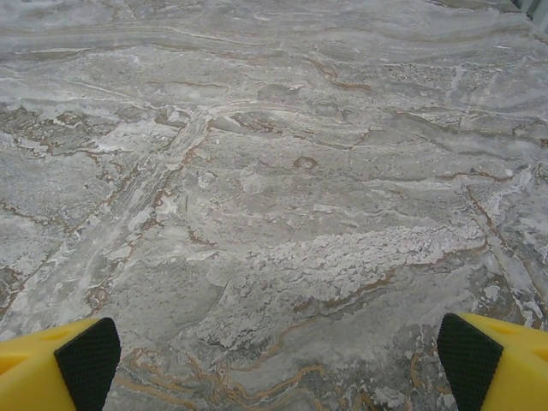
In this photo, of the spot at (253,273) and the spot at (395,157), the more distant one is the spot at (395,157).
The camera sees the spot at (102,229) at a depth of 18 cm.
Of the spot at (430,332) and the spot at (127,132), the camera is farther from the spot at (127,132).
In this photo, of the spot at (439,295) and the spot at (298,231), the more distant one is the spot at (298,231).
